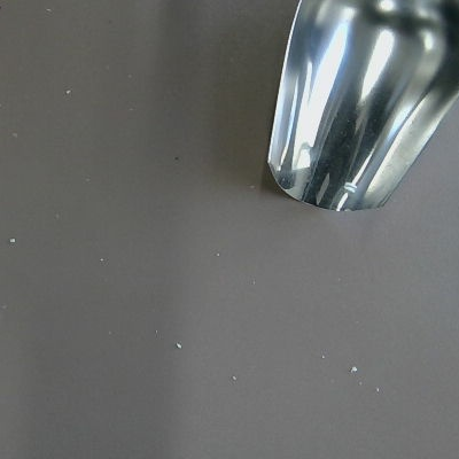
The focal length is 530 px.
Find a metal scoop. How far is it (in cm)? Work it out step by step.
Pixel: (387, 34)
Edge pixels: (295, 15), (457, 96)
Apparent size = √((457 - 295)² + (96 - 15)²) = 181 px
Real size ≈ 9.4 cm
Distance = focal length × real size / apparent size = 530 × 9.4 / 181 = 27.5 cm
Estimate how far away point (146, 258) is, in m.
0.315
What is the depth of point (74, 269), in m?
0.317
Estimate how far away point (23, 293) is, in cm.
31.7
